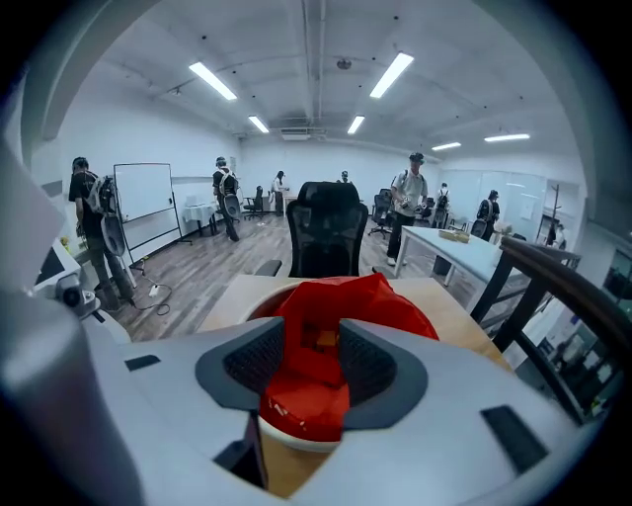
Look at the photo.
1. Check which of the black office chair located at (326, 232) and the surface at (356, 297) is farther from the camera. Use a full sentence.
Comparing how far the black office chair located at (326, 232) and the surface at (356, 297) are from the camera, the farther is the black office chair located at (326, 232).
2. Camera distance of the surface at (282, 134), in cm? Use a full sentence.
The distance between the lens and the surface at (282, 134) is 429.2 cm.
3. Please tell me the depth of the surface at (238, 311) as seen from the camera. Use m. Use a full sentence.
The camera is separated from the surface at (238, 311) by 0.372 m.
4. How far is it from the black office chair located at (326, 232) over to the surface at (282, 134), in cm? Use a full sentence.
Going straight from the black office chair located at (326, 232) to the surface at (282, 134) covers 515.8 cm.
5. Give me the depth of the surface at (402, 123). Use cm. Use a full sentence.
The camera is separated from the surface at (402, 123) by 335.4 cm.
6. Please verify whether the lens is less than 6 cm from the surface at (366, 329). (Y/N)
N
